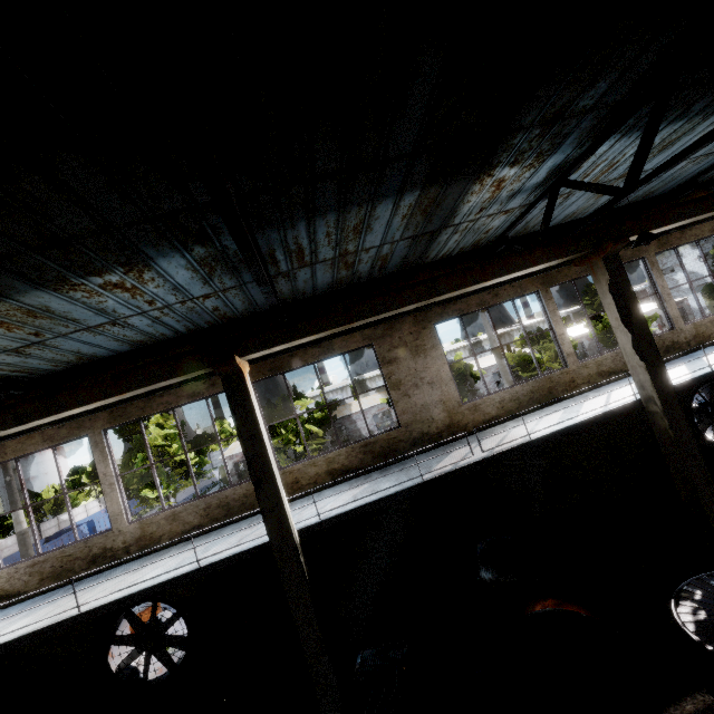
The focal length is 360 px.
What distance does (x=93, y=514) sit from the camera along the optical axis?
48.1 m

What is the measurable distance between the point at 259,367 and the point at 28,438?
20.4 ft

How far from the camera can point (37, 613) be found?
7.77 meters

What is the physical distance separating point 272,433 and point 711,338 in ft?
71.4

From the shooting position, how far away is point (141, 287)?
6797mm

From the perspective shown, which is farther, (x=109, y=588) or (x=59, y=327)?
(x=109, y=588)

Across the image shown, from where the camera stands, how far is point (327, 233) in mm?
7180

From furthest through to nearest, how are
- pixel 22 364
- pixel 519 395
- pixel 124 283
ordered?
pixel 519 395
pixel 22 364
pixel 124 283

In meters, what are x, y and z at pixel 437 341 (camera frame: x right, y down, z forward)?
(2.48, -0.46, 10.93)

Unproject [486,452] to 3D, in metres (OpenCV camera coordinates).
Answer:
(3.08, 2.26, 8.45)

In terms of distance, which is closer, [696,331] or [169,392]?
[169,392]

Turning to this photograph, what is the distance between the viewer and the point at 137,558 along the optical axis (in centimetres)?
936

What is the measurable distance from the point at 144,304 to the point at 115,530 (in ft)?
20.5

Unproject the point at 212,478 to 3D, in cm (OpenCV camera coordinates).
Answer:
(-2628, 2202, 6494)

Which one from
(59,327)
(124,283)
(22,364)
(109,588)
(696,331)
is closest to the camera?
(124,283)

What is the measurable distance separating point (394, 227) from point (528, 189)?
11.0 ft

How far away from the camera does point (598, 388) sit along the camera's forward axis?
11.2 meters

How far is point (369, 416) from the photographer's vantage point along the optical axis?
3184 centimetres

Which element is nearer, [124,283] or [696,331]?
[124,283]

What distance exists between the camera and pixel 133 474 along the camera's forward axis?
25656 mm

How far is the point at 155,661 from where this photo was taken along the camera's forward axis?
32.0 feet

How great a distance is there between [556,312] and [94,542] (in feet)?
48.5

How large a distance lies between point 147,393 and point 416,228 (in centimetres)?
832
